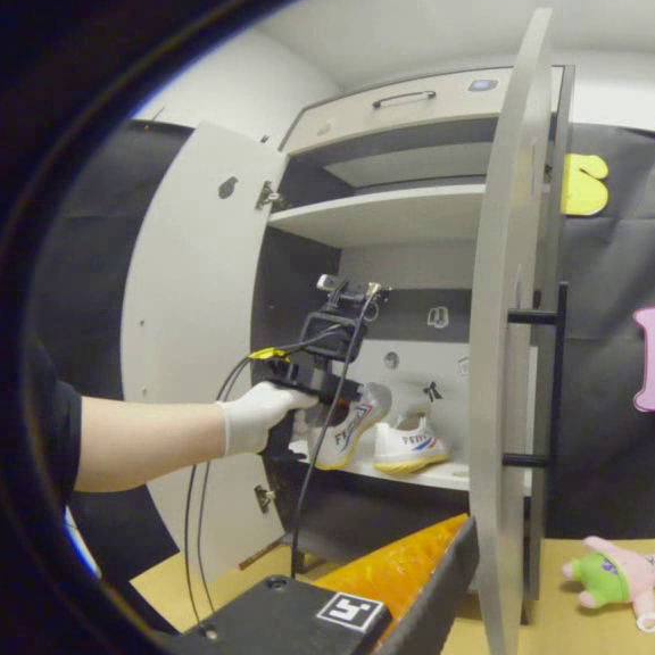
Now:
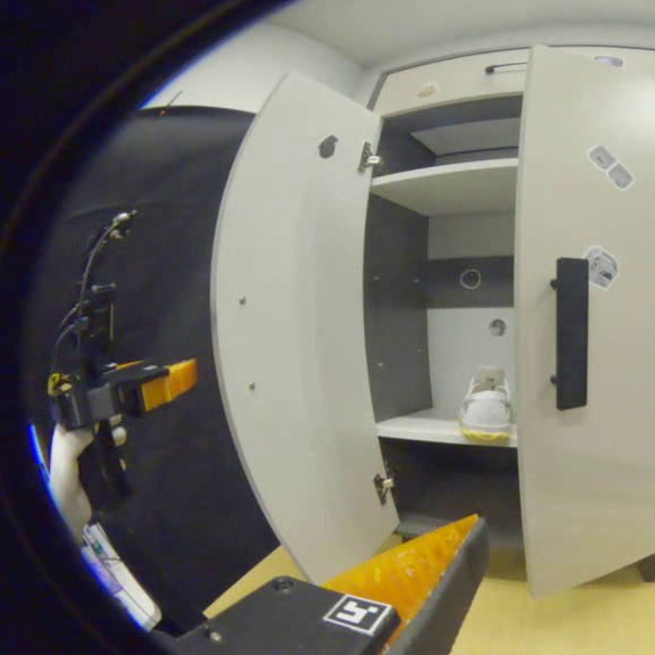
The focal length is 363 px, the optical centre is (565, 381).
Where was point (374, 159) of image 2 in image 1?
[274, 196]
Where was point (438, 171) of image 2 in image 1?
[319, 208]
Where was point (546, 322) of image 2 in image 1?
moved
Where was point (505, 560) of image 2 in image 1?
hidden
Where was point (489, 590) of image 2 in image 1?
hidden
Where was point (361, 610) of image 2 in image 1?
on the gripper
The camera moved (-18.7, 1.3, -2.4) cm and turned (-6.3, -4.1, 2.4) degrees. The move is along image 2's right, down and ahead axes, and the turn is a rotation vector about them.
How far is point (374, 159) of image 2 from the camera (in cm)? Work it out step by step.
Match in image 1: (274, 196)
Lens distortion: too large to triangulate
Depth ≈ 40.0 cm
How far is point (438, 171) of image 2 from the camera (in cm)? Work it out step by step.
Match in image 1: (319, 208)
Lens distortion: too large to triangulate
Depth ≈ 42.4 cm
